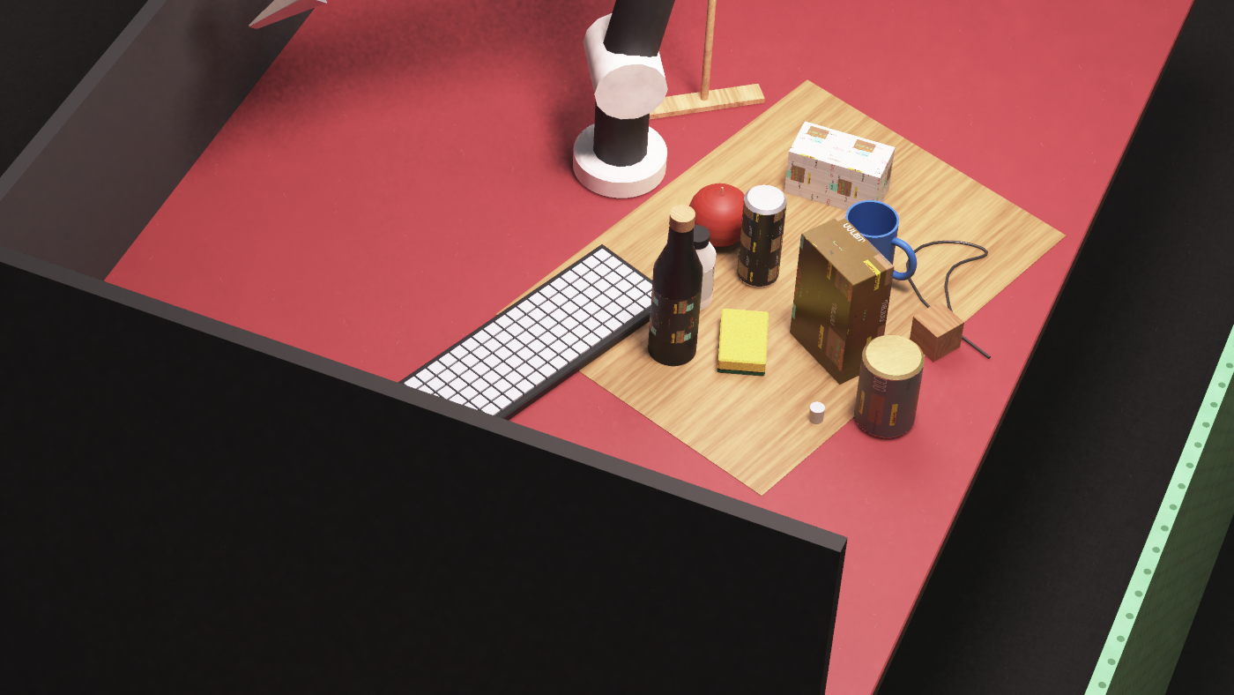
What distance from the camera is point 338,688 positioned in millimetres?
3395

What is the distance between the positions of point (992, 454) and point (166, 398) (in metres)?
1.957

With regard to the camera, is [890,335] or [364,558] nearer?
[364,558]

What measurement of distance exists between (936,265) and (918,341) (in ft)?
0.498

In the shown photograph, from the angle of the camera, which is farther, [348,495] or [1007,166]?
[1007,166]

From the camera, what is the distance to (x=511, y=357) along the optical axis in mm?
3800

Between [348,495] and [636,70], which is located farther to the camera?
[636,70]

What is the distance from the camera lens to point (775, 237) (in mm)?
3862

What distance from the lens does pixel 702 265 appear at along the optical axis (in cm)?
383.6

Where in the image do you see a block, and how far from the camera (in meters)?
(937,331), 3.822 meters

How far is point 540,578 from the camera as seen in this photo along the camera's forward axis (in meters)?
3.115

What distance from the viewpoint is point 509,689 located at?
10.717ft

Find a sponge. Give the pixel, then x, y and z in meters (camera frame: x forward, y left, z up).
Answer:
(743,342), at (3.823, -0.155, 0.006)

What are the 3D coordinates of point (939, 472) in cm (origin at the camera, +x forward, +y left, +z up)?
(372.3, -38.5, -14.9)

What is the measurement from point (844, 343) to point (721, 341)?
0.159 m

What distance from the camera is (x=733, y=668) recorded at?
121.60 inches

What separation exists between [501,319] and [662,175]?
0.340 meters

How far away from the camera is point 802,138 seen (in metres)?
4.011

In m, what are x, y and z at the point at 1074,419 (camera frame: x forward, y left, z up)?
(4.878, -0.715, -0.112)
